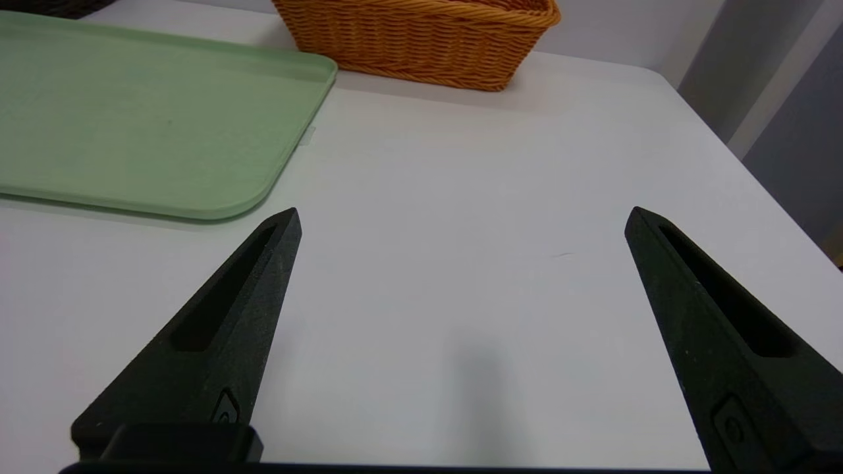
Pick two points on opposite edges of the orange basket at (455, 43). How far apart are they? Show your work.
Physical size ≈ 24.1 cm
Edge pixels: (297, 45), (533, 45)
Size in the image = 533 − 297 = 236 px
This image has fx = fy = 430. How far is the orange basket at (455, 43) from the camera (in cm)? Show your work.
Distance = focal length × physical size / size in the image = 430 × 24.1 / 236 = 43.9 cm
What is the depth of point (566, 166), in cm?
36.0
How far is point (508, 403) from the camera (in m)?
0.20
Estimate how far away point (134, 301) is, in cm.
21.4
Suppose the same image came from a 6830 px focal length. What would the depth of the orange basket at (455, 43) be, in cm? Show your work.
Distance = focal length × physical size / size in the image = 6830 × 24.1 / 236 = 697.5 cm
